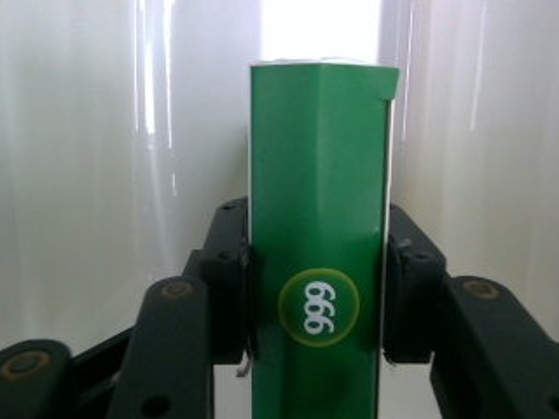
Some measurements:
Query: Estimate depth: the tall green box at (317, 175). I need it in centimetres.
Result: 7.7
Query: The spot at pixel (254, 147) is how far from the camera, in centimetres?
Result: 8.0
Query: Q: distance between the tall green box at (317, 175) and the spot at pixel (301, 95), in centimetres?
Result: 1.6
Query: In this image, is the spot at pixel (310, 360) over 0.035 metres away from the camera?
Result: Yes.
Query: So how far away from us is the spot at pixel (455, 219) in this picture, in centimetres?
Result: 22.2
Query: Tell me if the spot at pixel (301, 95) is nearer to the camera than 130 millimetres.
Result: Yes.
